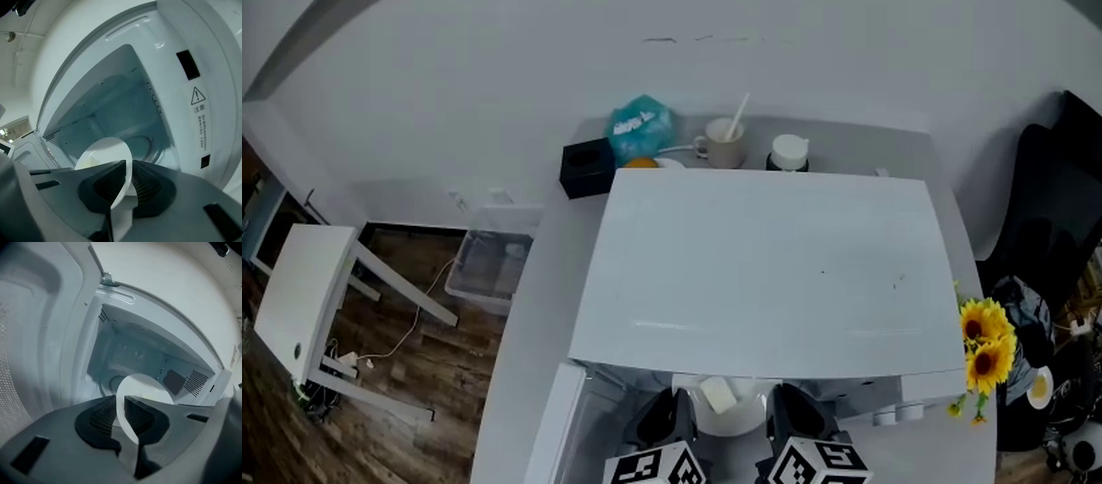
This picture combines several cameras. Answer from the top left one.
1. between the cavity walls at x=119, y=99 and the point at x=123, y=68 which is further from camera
cavity walls at x=119, y=99
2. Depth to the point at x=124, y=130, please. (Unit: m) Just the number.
0.378
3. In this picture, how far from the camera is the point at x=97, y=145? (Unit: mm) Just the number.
162
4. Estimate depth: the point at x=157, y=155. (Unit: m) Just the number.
0.157
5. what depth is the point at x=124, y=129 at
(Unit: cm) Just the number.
37.7
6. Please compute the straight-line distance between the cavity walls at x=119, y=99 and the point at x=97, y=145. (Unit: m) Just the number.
0.228
